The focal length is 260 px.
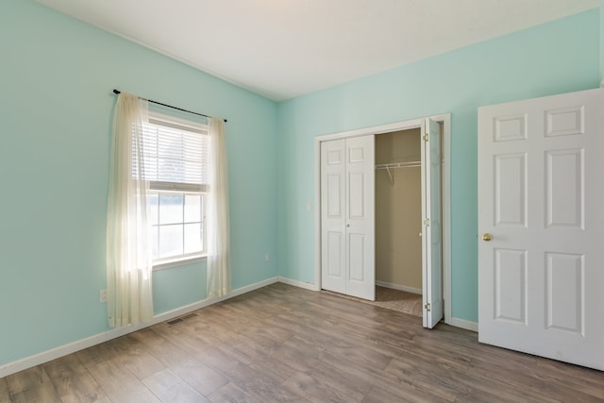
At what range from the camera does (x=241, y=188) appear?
3.84 metres

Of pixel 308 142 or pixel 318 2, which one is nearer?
pixel 318 2

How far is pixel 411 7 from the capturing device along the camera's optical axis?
2.21 m

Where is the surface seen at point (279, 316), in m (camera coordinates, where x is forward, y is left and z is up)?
(3.07, 0.26, -1.37)

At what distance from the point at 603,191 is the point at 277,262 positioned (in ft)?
12.6

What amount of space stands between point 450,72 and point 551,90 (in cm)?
91

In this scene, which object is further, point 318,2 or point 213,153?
point 213,153

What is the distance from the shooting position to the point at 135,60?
2.73 m

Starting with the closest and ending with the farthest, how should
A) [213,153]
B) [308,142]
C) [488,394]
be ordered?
[488,394], [213,153], [308,142]

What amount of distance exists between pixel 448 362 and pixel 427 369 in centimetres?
23

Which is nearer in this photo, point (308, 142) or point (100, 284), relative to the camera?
point (100, 284)

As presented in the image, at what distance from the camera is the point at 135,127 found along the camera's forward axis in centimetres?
265

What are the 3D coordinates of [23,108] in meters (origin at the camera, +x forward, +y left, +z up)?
(2.11, 2.28, 0.76)

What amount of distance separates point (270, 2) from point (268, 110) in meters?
2.15

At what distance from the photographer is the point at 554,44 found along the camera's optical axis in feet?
7.80

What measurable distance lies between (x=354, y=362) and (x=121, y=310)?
2.25m

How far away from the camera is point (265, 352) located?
2.34 meters

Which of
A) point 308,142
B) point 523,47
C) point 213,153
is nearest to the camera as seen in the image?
point 523,47

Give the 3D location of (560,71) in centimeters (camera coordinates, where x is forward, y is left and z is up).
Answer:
(236, -235, 119)

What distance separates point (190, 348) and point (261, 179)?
2.48 metres

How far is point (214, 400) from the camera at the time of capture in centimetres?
177

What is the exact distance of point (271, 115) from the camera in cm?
433

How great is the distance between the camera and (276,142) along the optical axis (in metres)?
4.41
